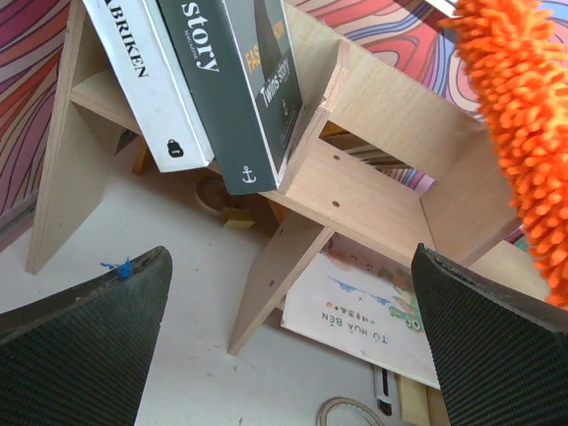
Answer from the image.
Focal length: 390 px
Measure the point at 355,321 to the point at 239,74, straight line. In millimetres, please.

303

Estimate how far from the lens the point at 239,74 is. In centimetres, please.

24.1

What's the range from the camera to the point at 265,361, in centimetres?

50.1

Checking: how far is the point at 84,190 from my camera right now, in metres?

0.460

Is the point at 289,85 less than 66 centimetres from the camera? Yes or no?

yes

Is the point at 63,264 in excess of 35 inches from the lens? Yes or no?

no

